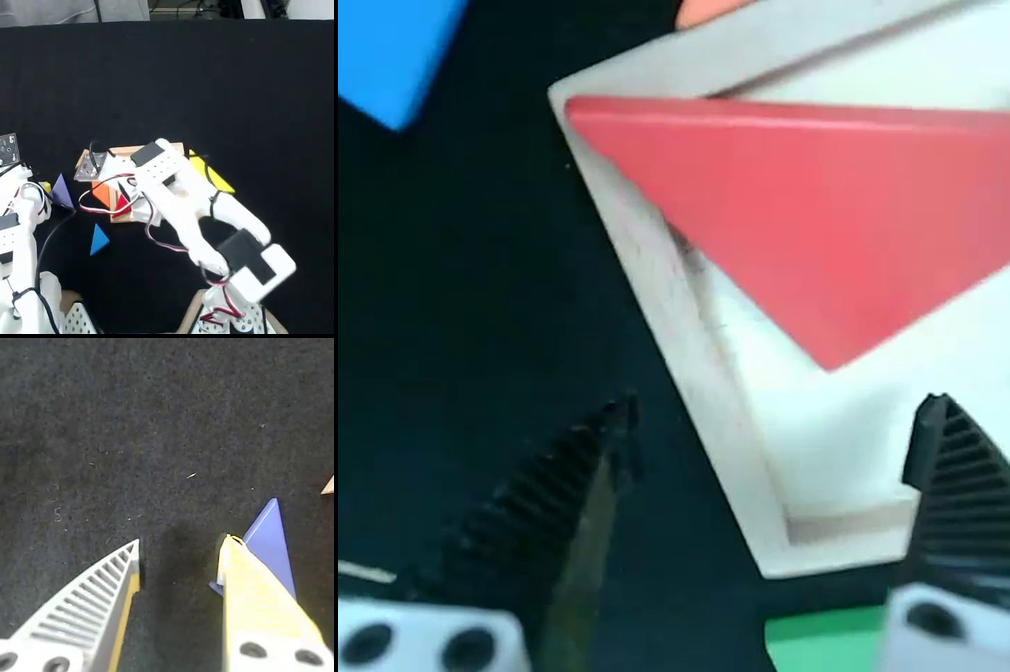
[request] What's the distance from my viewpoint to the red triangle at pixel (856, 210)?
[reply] 0.109 m.
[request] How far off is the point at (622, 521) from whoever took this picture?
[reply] 0.164 m.
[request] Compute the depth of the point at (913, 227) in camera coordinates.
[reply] 0.110 m.
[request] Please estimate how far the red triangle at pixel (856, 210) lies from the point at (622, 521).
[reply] 0.099 m.
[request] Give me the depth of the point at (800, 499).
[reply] 0.154 m.
